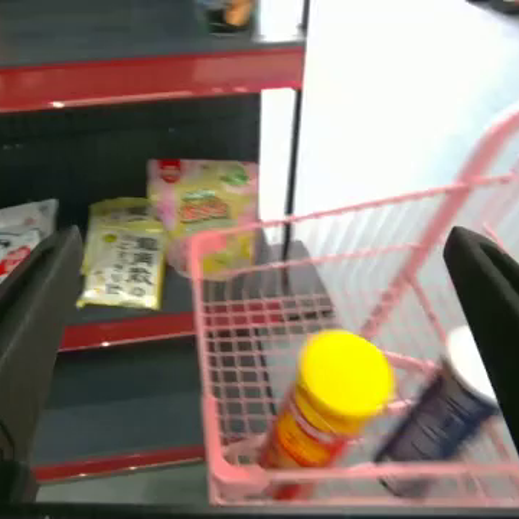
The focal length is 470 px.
> If the white lid were pushed a little toward the right edge of the frame, would it get farther from the centre?
Yes.
> Packing a shelf left to right in the order shown in the photo, does the white lid go in before or after the yellow-lidded can near (339, 395)?
After.
> If the yellow-lidded can near (339, 395) is handed over to where the blue can near (454, 405) sits, which way does it travel in the image, right or left?
Right.
> Would shoving the blue can near (454, 405) leftward bring it closer to the middle of the picture?
Yes.
